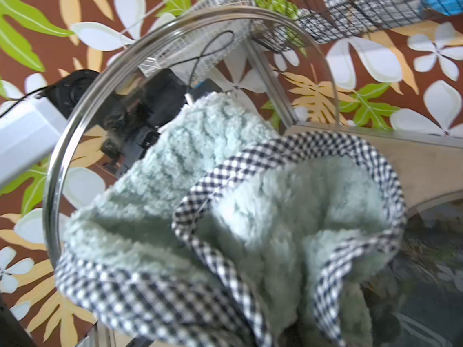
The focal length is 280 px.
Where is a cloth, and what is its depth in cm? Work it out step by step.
Location: (231, 242)
Endpoints: (64, 251), (396, 251)
Apparent span = 396 - 64 = 332 px
Actual span ≈ 9.5 cm
Distance from the camera = focal length · actual span / apparent span = 280 · 9.5 / 332 = 8.0 cm
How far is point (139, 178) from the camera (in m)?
0.090
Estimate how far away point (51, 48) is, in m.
0.560
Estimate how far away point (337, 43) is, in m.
0.592
